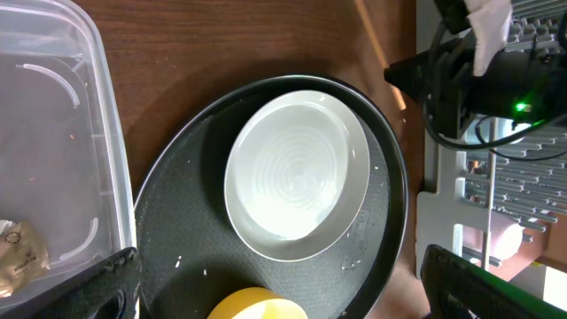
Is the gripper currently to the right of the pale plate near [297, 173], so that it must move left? No.
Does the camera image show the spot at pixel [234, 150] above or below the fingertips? The spot at pixel [234, 150] appears above the fingertips in the camera image.
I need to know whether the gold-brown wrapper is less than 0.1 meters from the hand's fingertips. No.
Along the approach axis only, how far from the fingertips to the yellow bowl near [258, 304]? I'd say 0.113 meters.
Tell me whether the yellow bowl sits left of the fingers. Yes.
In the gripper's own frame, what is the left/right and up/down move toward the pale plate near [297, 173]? Shift 0.015 meters right and 0.085 meters down.
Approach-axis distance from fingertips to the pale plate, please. Close to 0.216 meters.
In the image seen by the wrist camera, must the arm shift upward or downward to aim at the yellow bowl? Go down to aim at the yellow bowl.
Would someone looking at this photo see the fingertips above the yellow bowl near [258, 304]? Yes.
